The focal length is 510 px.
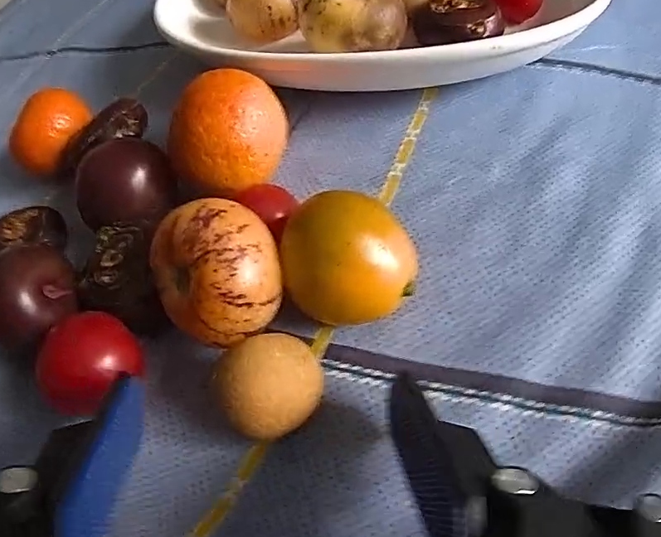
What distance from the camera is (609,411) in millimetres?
120

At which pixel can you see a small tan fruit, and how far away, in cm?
(266, 385), 12.3 cm

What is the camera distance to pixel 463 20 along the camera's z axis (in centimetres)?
19.5

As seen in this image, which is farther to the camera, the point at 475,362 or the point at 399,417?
the point at 475,362

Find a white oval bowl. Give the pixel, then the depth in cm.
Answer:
[580,15], 17.1 cm

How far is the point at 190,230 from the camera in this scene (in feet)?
0.421

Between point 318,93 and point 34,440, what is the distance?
0.186 metres

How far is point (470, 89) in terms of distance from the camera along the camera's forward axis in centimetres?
21.1

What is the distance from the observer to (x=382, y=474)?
0.404 ft

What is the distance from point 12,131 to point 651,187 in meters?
0.279

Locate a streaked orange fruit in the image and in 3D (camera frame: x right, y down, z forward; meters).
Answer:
[215, 271], at (-0.029, 0.001, 0.125)

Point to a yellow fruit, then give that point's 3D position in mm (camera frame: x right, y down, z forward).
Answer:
(347, 255), at (4, -3, 131)

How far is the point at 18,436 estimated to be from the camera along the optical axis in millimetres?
139

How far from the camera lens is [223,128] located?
0.162m

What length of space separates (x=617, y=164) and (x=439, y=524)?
0.154 m

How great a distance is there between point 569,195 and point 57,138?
0.710 feet

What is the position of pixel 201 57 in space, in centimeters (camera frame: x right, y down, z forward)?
(-5.5, -9.3, 20.5)

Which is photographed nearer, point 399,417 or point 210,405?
point 399,417

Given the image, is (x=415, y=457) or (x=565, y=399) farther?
(x=565, y=399)

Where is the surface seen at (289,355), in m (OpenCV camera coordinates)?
(-0.010, 0.022, 0.128)

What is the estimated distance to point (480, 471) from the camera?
8.0cm
